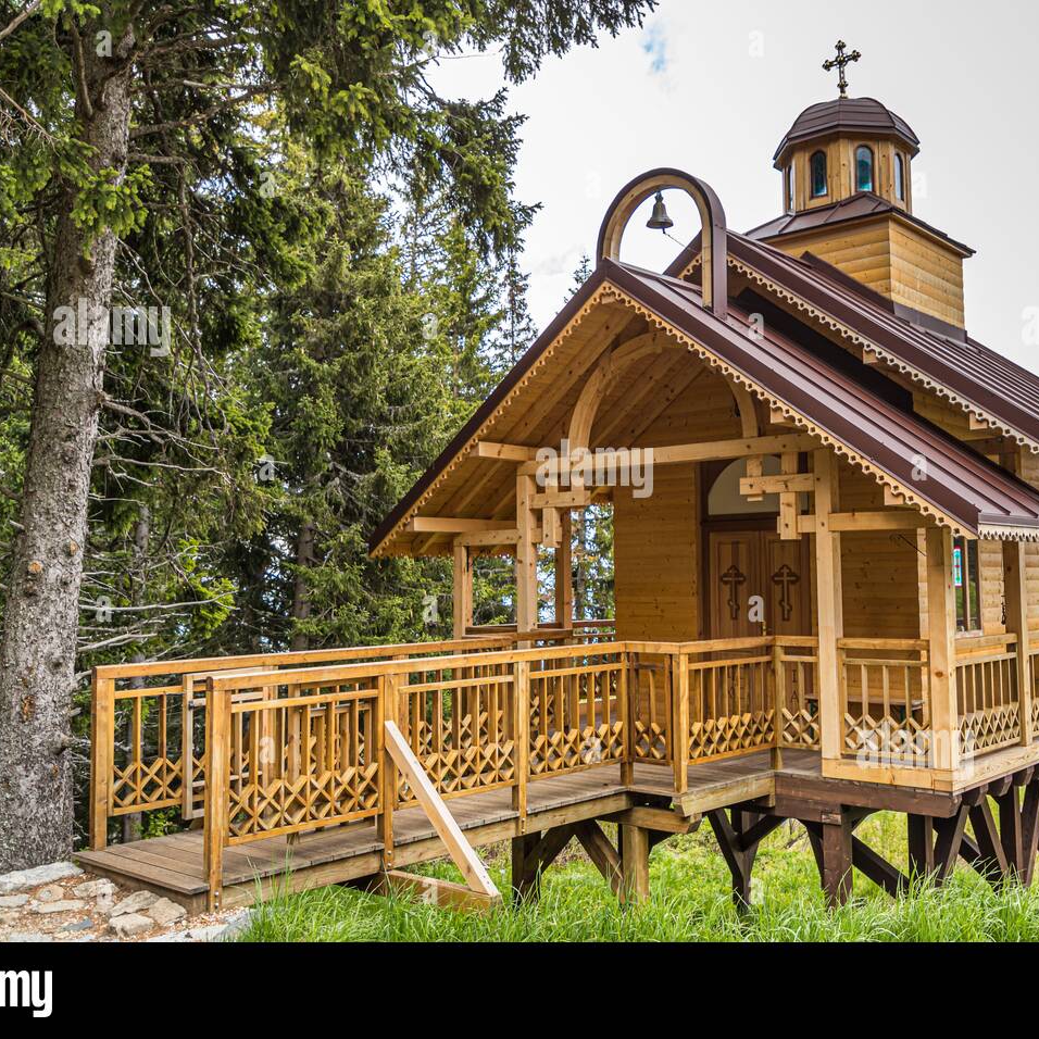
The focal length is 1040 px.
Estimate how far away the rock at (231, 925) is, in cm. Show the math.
Endpoints: (248, 908), (225, 941)
Real size ≈ 21.5 cm
Size in pixels = √((248 − 225)² + (941 − 908)²) = 40 px
Depth = focal length × real size / size in pixels = 1040 × 21.5 / 40 = 559.0 cm
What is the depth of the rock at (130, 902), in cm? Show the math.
Endpoints: (109, 912), (155, 895)
Real size ≈ 28.1 cm
Size in pixels = √((155 − 109)² + (912 − 895)²) = 49 px
Depth = focal length × real size / size in pixels = 1040 × 28.1 / 49 = 596.4 cm
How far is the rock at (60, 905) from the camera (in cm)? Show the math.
Endpoints: (31, 908), (88, 905)
Real size ≈ 32.8 cm
Size in pixels = √((88 − 31)² + (908 − 905)²) = 57 px
Depth = focal length × real size / size in pixels = 1040 × 32.8 / 57 = 598.5 cm
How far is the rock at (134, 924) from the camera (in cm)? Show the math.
Endpoints: (109, 931), (152, 920)
Real size ≈ 24.3 cm
Size in pixels = √((152 − 109)² + (931 − 920)²) = 44 px
Depth = focal length × real size / size in pixels = 1040 × 24.3 / 44 = 574.4 cm
